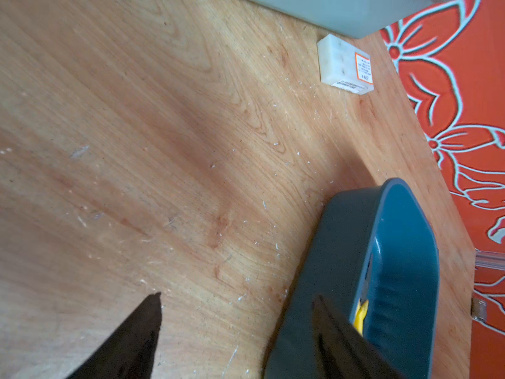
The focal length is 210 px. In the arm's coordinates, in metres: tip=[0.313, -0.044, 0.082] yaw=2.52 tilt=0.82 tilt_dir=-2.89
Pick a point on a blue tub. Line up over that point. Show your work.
Blue tub: pixel (374, 231)
Where the gripper would land: (180, 270)
Offset right in the image ≈ 0.141 m
Offset up in the image ≈ 0.023 m
Image right, in the arm's axes = (cos(yaw), sin(yaw)) = (cos(2.52), sin(2.52)) = (-0.813, 0.582)
Image up, in the arm's axes = (-sin(yaw), cos(yaw)) = (-0.582, -0.813)
Move = offset right × image right + offset up × image up = 0.141 × (-0.813, 0.582) + 0.023 × (-0.582, -0.813) = (-0.128, 0.063) m
Goal = tip + move = (0.313, -0.044) + (-0.128, 0.063) = (0.185, 0.019) m
Distance to move = √((-0.128)² + 0.063²) = 0.143 m
Already lined up (within 0.02 m)? 0.143 ≥ 0.02, so no
